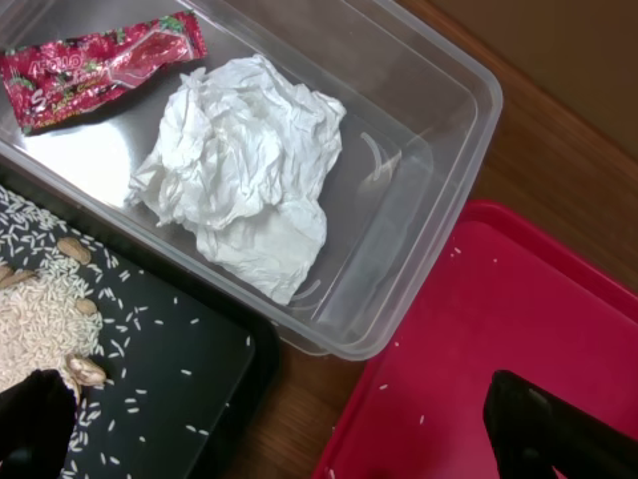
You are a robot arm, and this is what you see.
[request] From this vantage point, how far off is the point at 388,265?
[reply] 0.324 metres
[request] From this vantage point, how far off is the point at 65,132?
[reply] 0.278 metres
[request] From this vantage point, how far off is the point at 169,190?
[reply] 0.256 metres
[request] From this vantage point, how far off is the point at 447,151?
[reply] 0.268 metres
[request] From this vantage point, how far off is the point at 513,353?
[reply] 0.349 metres
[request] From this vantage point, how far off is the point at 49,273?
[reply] 0.263 metres
